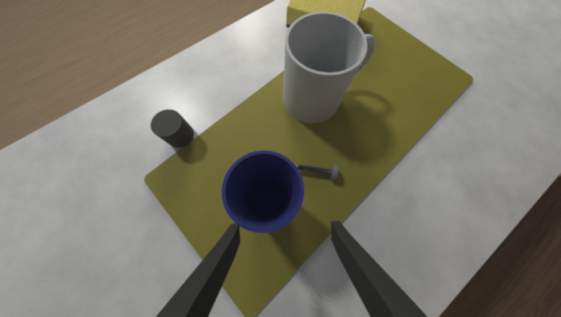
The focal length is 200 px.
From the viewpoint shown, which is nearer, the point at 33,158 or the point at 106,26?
the point at 33,158

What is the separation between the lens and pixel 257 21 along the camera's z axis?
0.354m

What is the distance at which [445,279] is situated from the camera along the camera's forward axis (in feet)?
0.769

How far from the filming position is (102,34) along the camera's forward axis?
4.892ft

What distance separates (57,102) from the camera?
1.313 m

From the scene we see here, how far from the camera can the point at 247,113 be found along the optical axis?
0.967ft

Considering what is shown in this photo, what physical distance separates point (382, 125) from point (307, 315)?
10.32 inches

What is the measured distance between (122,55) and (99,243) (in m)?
1.724

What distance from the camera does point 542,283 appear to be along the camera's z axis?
38.2cm

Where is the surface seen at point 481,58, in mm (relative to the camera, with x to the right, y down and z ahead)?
(339, -169, 335)

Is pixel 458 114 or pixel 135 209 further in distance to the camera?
pixel 458 114

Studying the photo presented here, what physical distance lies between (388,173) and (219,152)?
0.234 metres

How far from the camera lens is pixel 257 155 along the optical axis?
168 millimetres

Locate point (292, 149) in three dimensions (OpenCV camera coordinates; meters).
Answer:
(0.016, -0.012, 0.278)

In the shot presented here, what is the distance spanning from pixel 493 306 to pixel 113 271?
2.220 feet

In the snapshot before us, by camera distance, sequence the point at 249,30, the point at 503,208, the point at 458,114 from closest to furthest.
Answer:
the point at 503,208 → the point at 458,114 → the point at 249,30

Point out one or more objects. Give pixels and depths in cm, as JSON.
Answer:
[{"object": "cup", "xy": [262, 191], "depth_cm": 25.6}, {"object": "bolt", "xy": [321, 170], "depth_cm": 25.7}, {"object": "cylinder", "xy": [172, 128], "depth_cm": 24.5}, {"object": "mug", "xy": [325, 53], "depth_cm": 27.0}, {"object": "sponge", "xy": [324, 5], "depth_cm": 31.5}]

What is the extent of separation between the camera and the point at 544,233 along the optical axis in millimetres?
463
